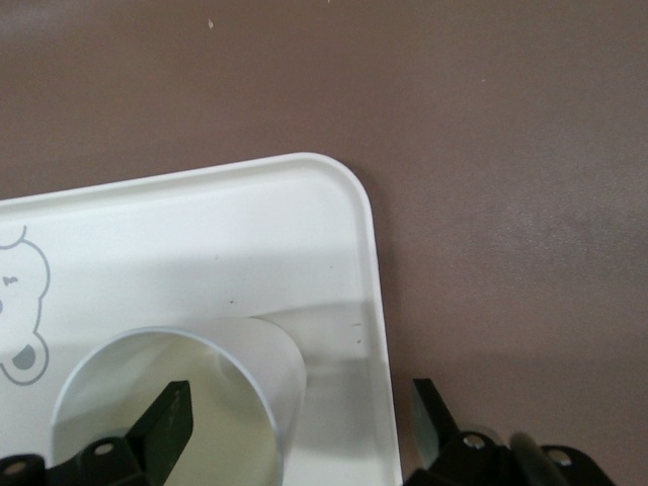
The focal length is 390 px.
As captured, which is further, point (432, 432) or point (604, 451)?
point (604, 451)

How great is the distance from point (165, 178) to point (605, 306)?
22.4 centimetres

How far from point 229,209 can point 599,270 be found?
0.181 m

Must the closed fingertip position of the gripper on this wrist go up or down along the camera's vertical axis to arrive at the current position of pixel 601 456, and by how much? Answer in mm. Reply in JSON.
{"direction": "down", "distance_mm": 36}

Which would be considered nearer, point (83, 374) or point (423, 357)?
point (83, 374)

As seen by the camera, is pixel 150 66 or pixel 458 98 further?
pixel 150 66

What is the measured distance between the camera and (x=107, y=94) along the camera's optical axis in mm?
221

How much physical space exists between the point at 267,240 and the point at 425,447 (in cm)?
11.8

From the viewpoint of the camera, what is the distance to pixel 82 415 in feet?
0.458

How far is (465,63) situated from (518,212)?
77mm

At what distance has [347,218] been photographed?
0.631 feet

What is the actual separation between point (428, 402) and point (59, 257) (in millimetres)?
212

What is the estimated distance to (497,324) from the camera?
0.185 m

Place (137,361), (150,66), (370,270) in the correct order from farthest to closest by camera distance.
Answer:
(150,66)
(370,270)
(137,361)

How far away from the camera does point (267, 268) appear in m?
0.200

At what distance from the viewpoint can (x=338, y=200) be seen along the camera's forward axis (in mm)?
193

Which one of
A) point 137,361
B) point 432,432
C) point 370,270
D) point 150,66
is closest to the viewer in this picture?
point 432,432

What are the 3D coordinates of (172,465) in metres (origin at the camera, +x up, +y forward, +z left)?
(-0.075, 0.131, 0.052)

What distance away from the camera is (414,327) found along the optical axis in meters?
0.191

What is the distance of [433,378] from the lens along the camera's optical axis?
0.619 ft

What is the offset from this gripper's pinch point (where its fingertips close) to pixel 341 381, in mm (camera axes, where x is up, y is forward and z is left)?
(-7, 29, -18)

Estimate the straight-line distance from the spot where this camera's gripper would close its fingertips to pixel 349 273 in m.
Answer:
0.058

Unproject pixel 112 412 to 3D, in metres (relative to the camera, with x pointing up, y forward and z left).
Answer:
(-0.066, 0.151, 0.083)

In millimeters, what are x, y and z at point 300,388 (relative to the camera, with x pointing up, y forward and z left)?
(-64, 174, 12)

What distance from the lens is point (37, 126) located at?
8.96 inches

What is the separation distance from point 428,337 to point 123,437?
5.26 inches

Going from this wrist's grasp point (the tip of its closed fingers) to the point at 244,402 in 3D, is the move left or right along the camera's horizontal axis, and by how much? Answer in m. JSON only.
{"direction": "left", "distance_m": 0.031}
